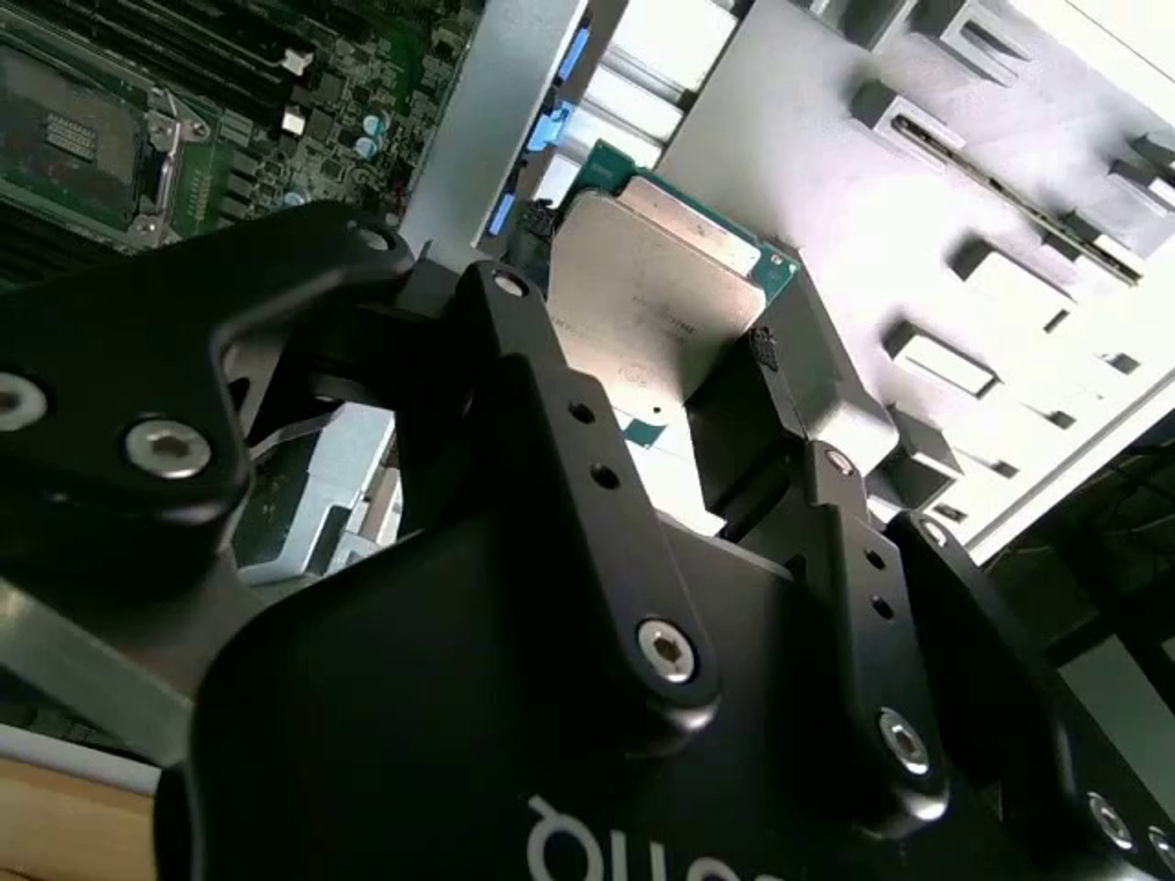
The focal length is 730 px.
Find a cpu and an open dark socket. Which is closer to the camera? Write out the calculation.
Cpu: at (665, 294), depth ≈ 14.6 cm
Open dark socket: at (74, 136), depth ≈ 29.8 cm
Comparison: 14.6 < 29.8
Answer: cpu
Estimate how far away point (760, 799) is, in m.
0.069
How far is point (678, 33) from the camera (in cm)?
28.6
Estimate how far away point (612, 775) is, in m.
0.063
